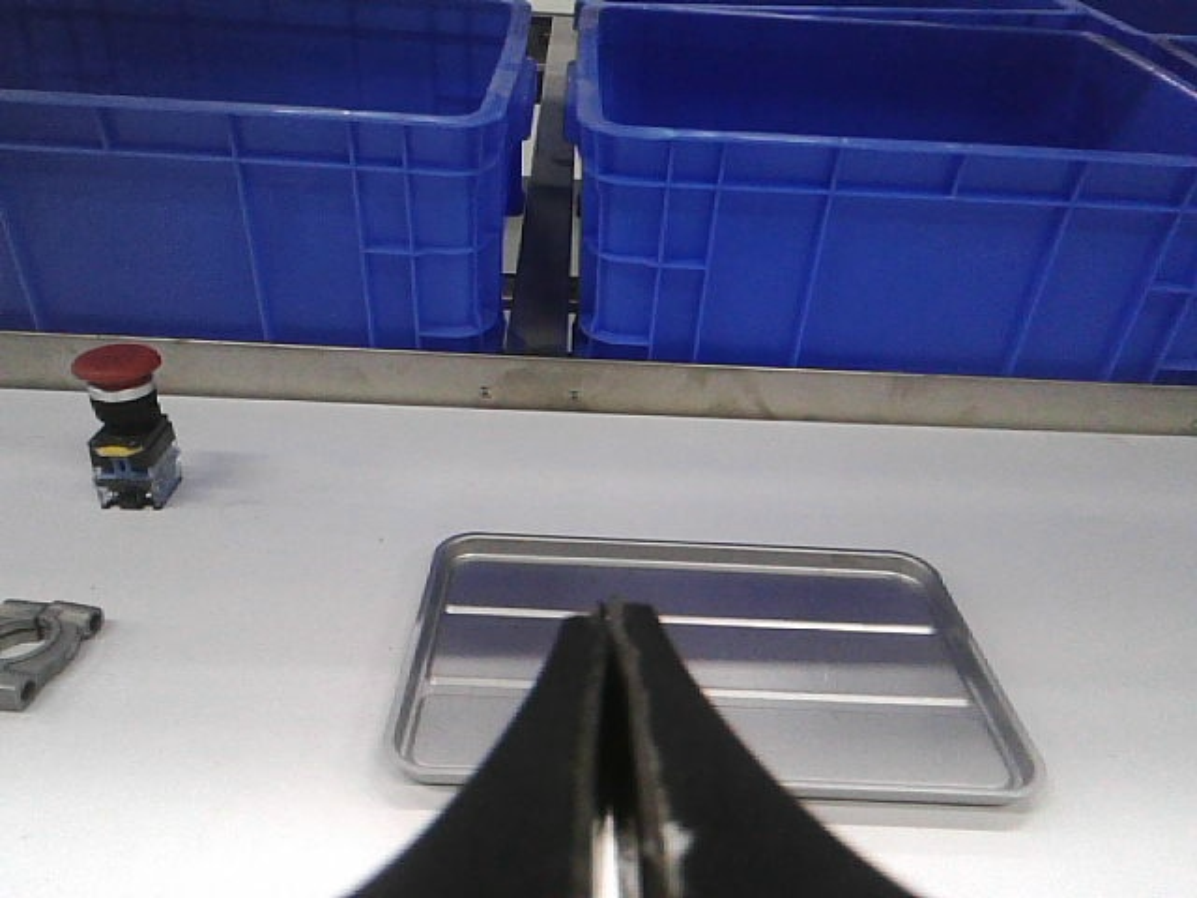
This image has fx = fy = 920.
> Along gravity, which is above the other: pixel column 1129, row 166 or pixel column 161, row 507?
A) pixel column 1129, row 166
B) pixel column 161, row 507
A
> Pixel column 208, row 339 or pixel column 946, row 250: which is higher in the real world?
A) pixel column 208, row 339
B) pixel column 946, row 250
B
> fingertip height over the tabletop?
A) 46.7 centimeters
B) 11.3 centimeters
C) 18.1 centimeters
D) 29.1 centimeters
C
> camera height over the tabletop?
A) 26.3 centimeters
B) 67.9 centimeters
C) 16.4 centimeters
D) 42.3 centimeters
A
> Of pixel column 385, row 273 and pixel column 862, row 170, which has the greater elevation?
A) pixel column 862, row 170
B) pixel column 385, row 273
A
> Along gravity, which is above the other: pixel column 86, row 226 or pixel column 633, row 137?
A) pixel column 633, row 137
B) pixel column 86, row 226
A
